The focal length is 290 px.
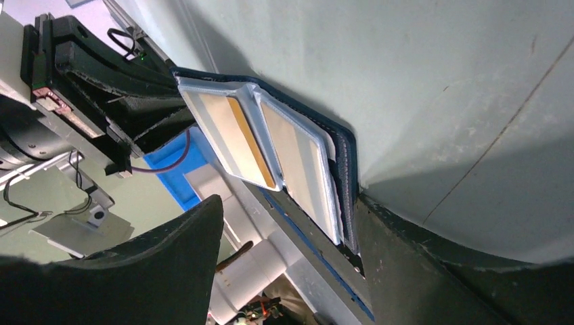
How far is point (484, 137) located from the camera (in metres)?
0.072

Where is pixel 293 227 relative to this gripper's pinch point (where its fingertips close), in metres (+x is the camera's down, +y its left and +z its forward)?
(0.050, -0.005, 0.160)

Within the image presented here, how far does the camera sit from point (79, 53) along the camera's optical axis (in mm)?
173

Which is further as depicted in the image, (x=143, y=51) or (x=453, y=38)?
(x=143, y=51)

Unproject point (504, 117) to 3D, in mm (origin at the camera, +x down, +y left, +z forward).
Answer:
(-11, -49, 65)

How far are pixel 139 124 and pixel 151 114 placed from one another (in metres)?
0.012

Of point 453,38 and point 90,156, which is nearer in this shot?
point 453,38

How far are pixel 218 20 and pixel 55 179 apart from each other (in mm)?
850

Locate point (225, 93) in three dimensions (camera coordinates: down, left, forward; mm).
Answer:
(-40, 37, 168)

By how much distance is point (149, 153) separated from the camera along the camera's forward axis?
248 millimetres

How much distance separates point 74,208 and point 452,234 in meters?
1.032

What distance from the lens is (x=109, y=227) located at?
931 millimetres

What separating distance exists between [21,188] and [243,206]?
59.9 cm

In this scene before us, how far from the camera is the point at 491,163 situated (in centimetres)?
7.5

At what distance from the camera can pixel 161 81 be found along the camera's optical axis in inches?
8.84

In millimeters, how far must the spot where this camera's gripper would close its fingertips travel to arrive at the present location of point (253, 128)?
51

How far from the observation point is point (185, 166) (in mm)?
694

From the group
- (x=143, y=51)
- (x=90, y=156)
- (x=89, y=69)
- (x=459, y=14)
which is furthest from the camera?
(x=143, y=51)

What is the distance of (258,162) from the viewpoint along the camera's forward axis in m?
0.202

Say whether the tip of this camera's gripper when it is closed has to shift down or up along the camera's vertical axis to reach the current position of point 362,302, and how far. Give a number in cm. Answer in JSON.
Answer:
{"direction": "down", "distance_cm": 10.6}

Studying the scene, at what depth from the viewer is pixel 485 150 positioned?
7.4cm

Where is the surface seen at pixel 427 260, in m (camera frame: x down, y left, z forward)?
(0.023, -0.033, 0.068)

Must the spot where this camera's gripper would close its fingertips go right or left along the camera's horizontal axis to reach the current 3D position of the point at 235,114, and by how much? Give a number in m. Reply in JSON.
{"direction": "left", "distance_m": 0.032}

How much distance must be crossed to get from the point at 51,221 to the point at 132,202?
23.60 inches

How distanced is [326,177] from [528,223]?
0.080 m

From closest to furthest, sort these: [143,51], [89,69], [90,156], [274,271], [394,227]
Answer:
[394,227]
[89,69]
[90,156]
[143,51]
[274,271]
